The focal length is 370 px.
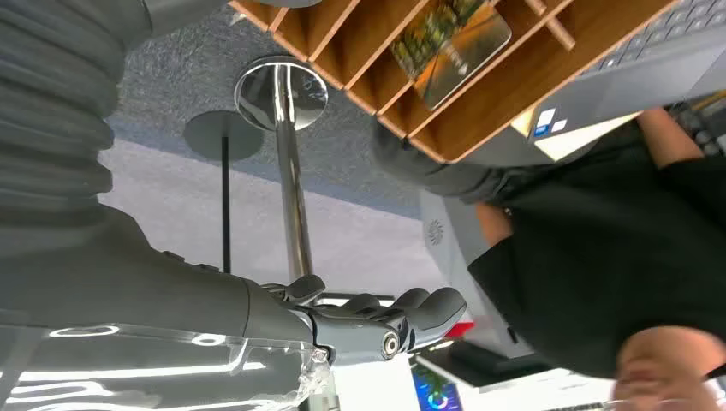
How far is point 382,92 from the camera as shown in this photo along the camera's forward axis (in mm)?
192

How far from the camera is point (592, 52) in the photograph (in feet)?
0.518

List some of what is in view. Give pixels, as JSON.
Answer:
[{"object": "card", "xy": [453, 38]}]

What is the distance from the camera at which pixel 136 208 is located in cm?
150.8

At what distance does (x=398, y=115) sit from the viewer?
0.201m
